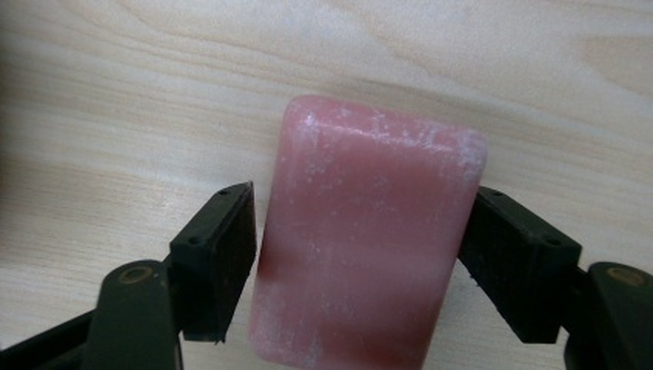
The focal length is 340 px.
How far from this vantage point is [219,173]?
11.8 cm

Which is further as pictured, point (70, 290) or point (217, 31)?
point (70, 290)

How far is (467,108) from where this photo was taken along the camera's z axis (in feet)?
0.354

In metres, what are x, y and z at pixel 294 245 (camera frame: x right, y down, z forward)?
(-0.007, 0.014, 0.076)

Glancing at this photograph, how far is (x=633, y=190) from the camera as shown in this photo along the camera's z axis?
109 millimetres

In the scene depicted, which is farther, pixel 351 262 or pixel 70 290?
pixel 70 290

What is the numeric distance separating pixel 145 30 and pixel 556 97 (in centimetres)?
13.5

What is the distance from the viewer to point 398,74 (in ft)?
0.352

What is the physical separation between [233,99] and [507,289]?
96 mm

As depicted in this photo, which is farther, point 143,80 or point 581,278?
point 143,80

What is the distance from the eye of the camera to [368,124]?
0.071 meters

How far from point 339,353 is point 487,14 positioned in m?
0.106

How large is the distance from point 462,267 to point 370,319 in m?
0.054

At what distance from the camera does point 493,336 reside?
0.122 metres

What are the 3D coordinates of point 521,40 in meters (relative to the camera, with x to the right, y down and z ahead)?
(0.061, -0.045, 0.103)

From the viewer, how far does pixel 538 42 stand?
10.3cm

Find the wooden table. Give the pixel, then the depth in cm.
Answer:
[116,100], 11.5 cm

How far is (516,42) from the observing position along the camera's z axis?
0.103 m
